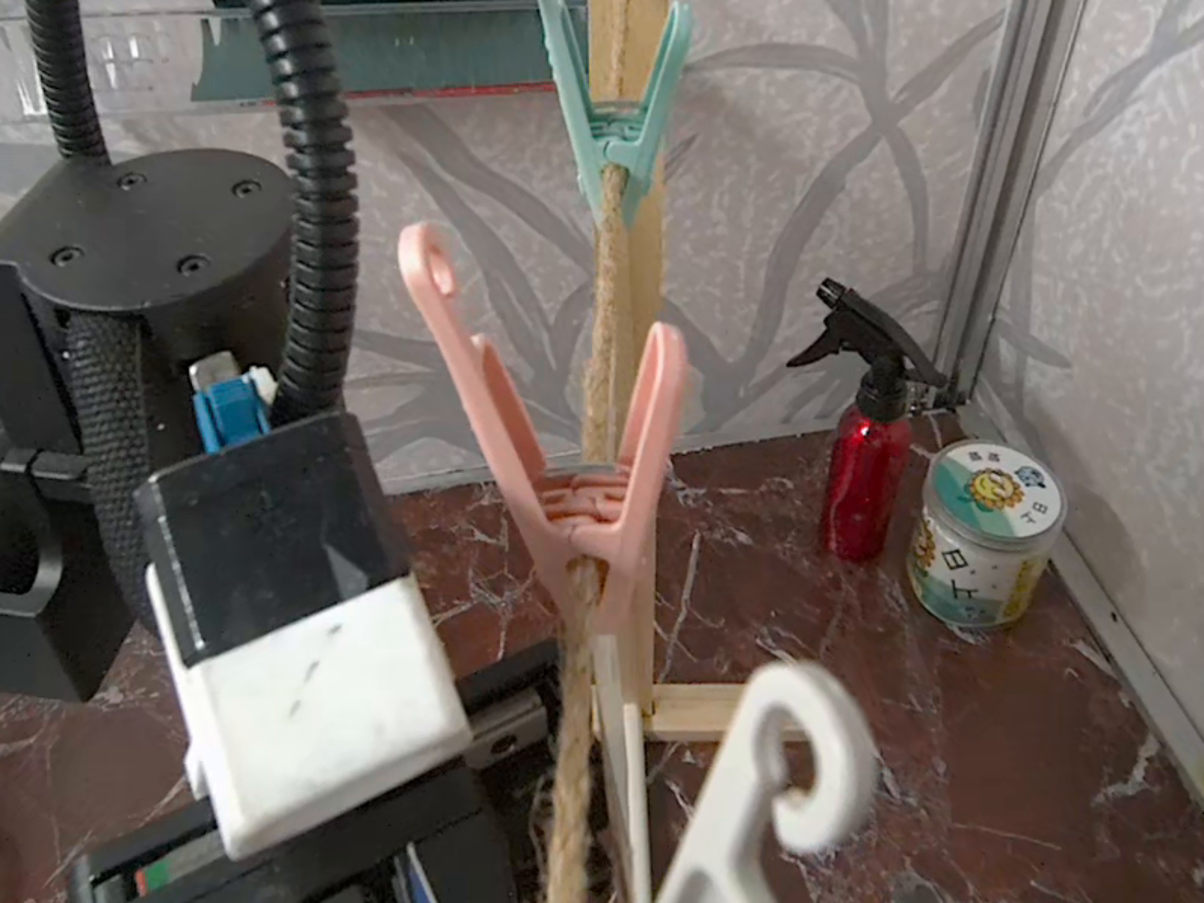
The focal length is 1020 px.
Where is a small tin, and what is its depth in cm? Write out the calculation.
Location: (994, 508)
Edges: (948, 622), (1014, 449)
Span in pixels = √((1014 - 948)² + (622 - 449)²) = 185 px
True span ≈ 11.4 cm
Depth = focal length · true span / span in pixels = 1020 · 11.4 / 185 = 62.9 cm
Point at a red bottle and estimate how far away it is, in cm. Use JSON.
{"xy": [863, 331], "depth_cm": 63.1}
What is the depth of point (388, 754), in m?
0.129
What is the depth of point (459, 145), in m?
0.685
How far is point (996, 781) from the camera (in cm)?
59.7
